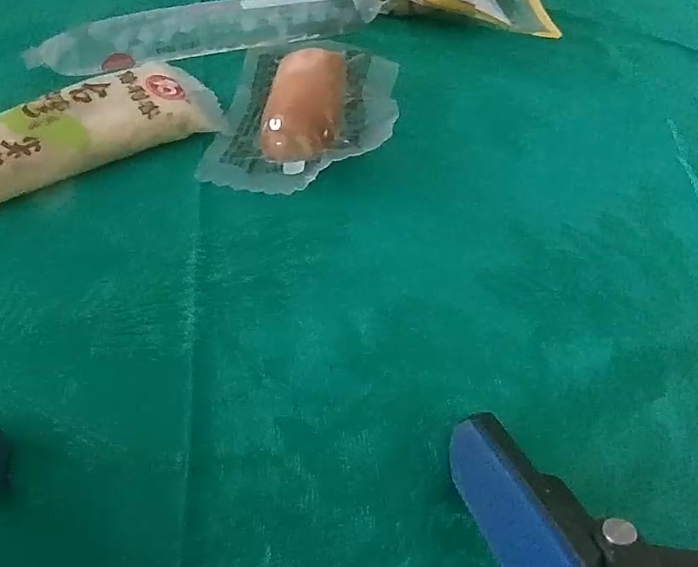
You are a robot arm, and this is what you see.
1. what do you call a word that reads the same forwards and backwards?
A palindrome
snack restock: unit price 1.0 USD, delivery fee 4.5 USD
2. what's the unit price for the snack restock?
The unit price is 1.0 USD.
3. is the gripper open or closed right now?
It looks open, with a wide gap between the jaws.
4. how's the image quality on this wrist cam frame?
A bit soft, but usable
5. How far apart are the green satin cloth located at (218,322) and the single orange sausage located at (299,108) in real space, point to point (cm)? Leave out the unit.
6.8
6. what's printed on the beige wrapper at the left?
Brown Asian characters, a red logo and a green patch
